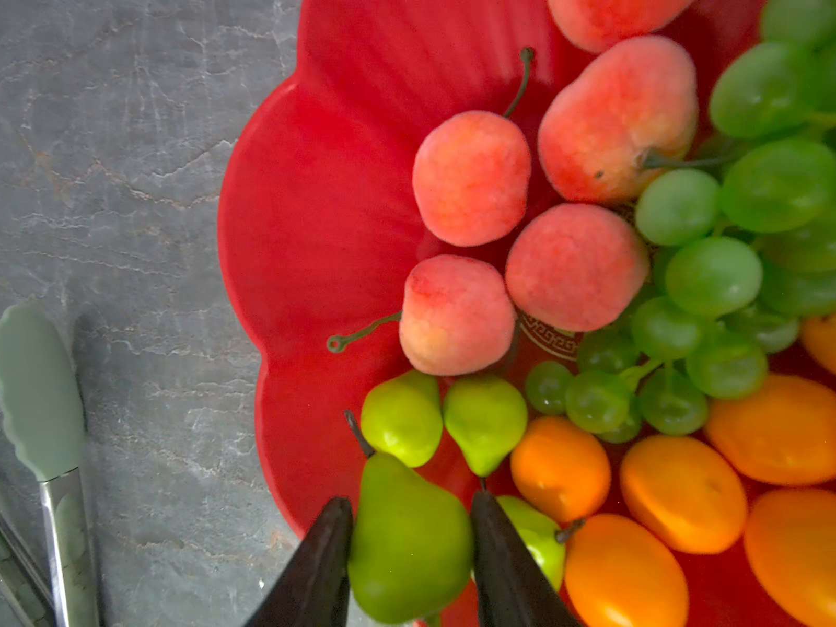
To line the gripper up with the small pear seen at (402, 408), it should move 0.004 m left and 0.003 m up.
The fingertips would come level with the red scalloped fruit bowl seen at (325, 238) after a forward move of 0.069 m.
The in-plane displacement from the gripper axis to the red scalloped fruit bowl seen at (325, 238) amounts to 0.034 m left and 0.051 m up.
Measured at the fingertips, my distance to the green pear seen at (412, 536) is 0.019 m.
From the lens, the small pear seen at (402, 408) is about 0.126 m away.
